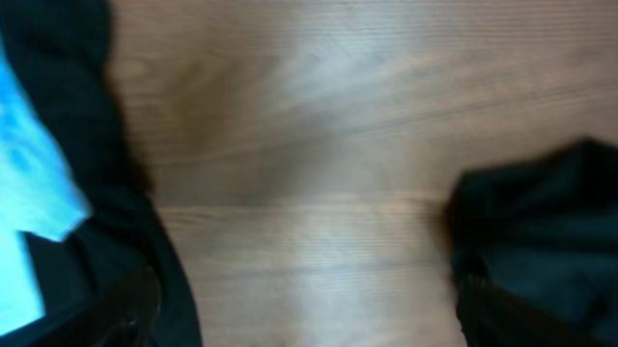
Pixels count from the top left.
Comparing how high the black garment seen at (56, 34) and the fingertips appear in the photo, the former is higher.
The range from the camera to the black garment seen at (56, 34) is 20.5 centimetres.
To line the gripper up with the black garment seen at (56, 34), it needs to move 16.7 centimetres left.
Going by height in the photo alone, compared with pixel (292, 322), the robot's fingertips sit higher.
